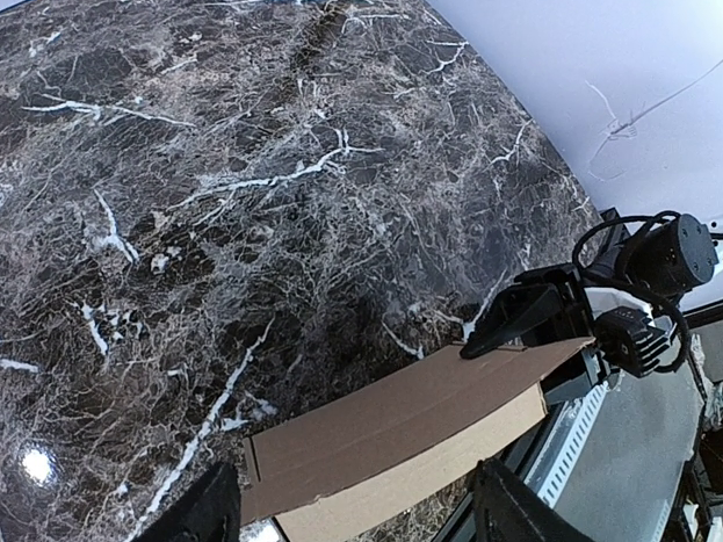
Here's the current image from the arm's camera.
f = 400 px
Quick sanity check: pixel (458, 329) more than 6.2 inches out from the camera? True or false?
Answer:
true
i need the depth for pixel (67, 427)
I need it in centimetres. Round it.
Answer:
21 centimetres
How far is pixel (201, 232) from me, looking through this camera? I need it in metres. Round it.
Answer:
0.30 metres
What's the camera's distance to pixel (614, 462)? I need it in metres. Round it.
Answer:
0.45 metres
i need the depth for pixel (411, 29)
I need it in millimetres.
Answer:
531 millimetres
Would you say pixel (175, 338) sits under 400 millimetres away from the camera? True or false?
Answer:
true
